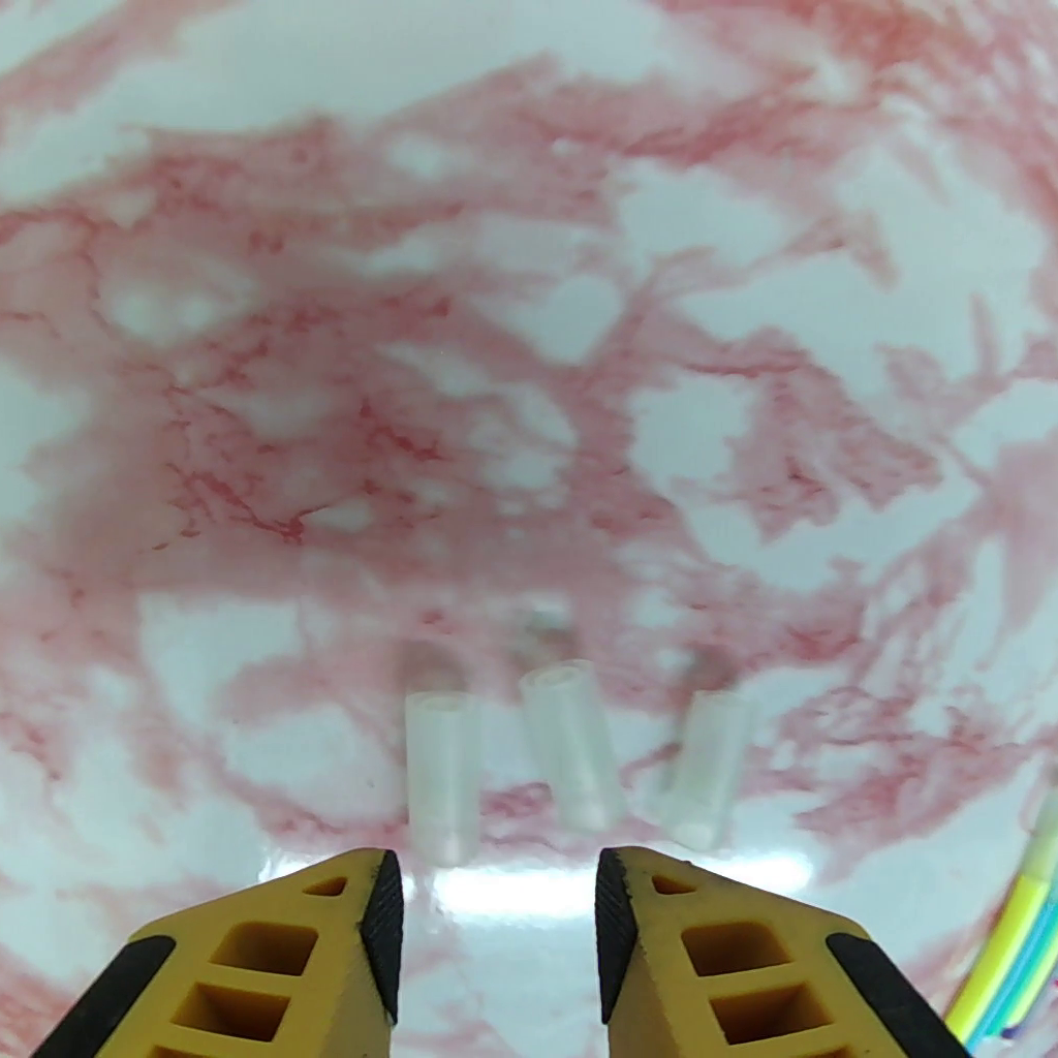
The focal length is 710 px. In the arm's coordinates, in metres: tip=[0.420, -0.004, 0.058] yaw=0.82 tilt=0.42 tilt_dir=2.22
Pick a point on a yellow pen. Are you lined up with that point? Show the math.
Yellow pen: at (1008, 942)
Spot straight below the gripper: (438, 732)
Error right in the image ≈ 0.212 m
Error up in the image ≈ -0.116 m
Image right, in the arm's axes = (cos(yaw), sin(yaw)) = (cos(0.82), sin(0.82)) = (0.682, 0.731)
Image up, in the arm's axes = (-sin(yaw), cos(yaw)) = (-0.731, 0.682)
Move = error right · image right + error up · image up = 0.212 · (0.682, 0.731) + (-0.116) · (-0.731, 0.682) = (0.229, 0.076) m
Goal = tip + move = (0.420, -0.004) + (0.229, 0.076) = (0.649, 0.072) m
Length of the move = √(0.229² + 0.076²) = 0.241 m
Lined up (within 0.02 m)? 0.241 ≥ 0.02, so no
